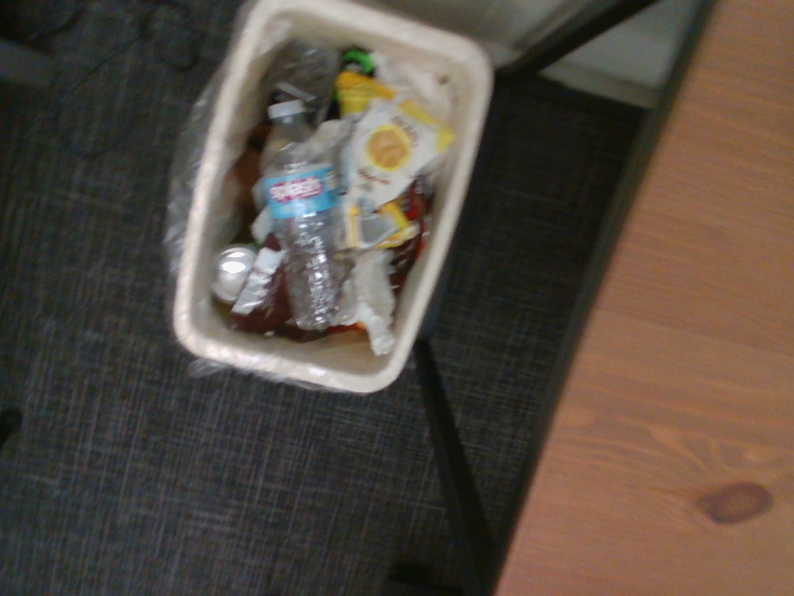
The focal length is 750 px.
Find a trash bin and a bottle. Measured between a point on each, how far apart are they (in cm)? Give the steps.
Trash bin: at (340, 363), depth ≈ 69.1 cm
Bottle: at (295, 186), depth ≈ 70.1 cm
Offset across the image ≈ 16.9 cm
Depth offset = 70.1 − 69.1 = 1.0 cm
Straight-line distance = √(offset across the image² + depth offset²) = √(16.9² + 1.0²) = 16.9 cm
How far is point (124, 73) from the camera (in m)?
0.984
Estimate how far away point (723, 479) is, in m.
0.341
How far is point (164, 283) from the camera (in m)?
1.037
